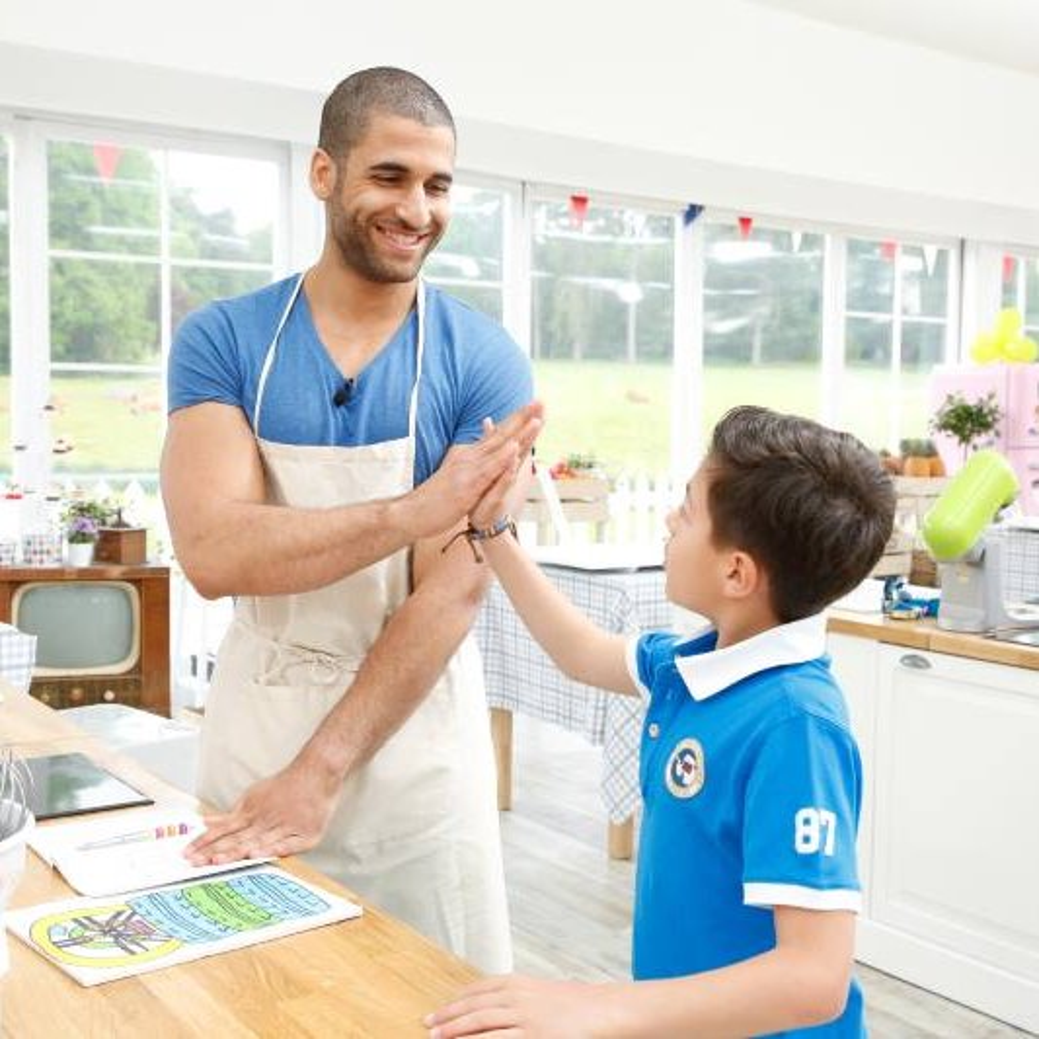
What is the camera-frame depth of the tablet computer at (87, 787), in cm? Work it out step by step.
Edges: (34, 816), (151, 800)
Real size parallel to the image plane ≈ 13.2 cm
Size in the image = sqrt((151 - 34)^2 + (816 - 800)^2) = 118 px
Focal length ≈ 1340 px
Distance from the camera = focal length * real size / size in the image = 1340 * 13.2 / 118 = 149.9 cm
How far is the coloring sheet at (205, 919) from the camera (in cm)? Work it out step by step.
Edges: (33, 950), (343, 897)
Real size parallel to the image plane ≈ 26.4 cm
Size in the image = sqrt((343 - 33)^2 + (950 - 897)^2) = 314 px
Distance from the camera = focal length * real size / size in the image = 1340 * 26.4 / 314 = 112.7 cm
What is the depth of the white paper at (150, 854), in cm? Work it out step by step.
Edges: (31, 844), (268, 862)
Real size parallel to the image plane ≈ 22.6 cm
Size in the image = sqrt((268 - 31)^2 + (862 - 844)^2) = 238 px
Distance from the camera = focal length * real size / size in the image = 1340 * 22.6 / 238 = 127.2 cm
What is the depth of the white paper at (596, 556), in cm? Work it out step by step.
Edges: (529, 554), (663, 554)
Real size parallel to the image plane ≈ 38.6 cm
Size in the image = 663 - 529 = 134 px
Distance from the camera = focal length * real size / size in the image = 1340 * 38.6 / 134 = 386.0 cm
